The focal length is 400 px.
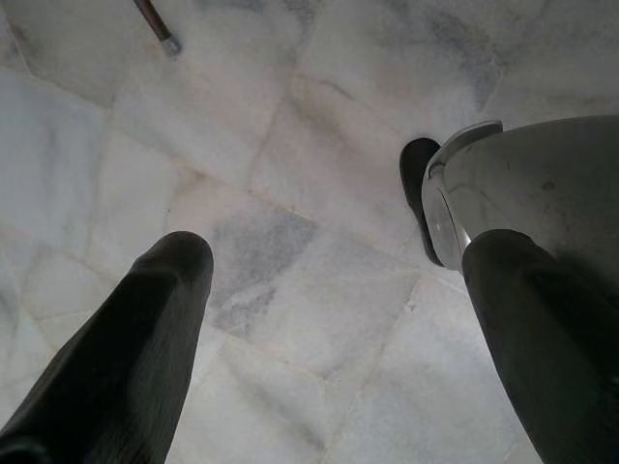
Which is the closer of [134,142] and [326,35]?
[326,35]

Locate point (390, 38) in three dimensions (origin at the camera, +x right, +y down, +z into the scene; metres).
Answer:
(0.107, -0.265, 0.529)

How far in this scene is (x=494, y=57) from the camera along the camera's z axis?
1.673 feet

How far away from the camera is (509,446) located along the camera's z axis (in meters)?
0.600

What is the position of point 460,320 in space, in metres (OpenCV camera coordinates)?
(0.223, 0.134, 0.581)

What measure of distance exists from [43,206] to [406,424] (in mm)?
725

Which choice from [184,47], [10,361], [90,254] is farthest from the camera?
[10,361]

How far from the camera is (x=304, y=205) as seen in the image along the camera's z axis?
1.949 feet

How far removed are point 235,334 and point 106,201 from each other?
0.314 meters

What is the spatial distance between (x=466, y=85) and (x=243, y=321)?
48.8cm

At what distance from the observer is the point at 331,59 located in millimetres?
548

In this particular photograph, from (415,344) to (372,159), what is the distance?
0.291 m

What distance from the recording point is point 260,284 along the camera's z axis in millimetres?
627

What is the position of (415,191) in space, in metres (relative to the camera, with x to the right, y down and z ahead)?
(0.145, -0.056, 0.548)

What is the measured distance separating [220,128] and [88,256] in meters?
0.337

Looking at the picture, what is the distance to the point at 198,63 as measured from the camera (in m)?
0.583

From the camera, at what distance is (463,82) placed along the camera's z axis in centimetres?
52.2

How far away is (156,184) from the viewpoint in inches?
24.91

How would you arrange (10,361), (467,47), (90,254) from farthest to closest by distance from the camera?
(10,361), (90,254), (467,47)

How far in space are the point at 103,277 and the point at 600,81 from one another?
0.812 m

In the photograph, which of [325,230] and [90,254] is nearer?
[325,230]

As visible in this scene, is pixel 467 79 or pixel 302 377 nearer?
pixel 467 79

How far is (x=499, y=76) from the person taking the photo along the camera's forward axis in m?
0.513
